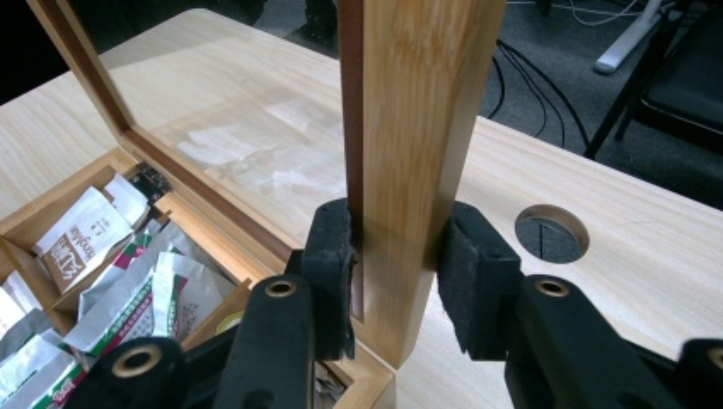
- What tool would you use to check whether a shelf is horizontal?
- A spirit level.
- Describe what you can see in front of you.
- A black two-fingered gripper is around the edge of a raised wooden-framed clear lid. The lid belongs to a wooden box with compartments holding paper packets, on a light wood table. Behind the table there are black cables and part of a dark chair on a grey floor.
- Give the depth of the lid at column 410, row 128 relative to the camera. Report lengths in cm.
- The lid at column 410, row 128 sits 6.7 centimeters from the camera.
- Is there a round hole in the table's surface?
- Yes, on the right.
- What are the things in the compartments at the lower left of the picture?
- They are small paper packets, some of them white with green and red printing.
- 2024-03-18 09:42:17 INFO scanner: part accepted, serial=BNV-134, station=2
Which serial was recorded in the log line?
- The recorded serial was BNV-134.
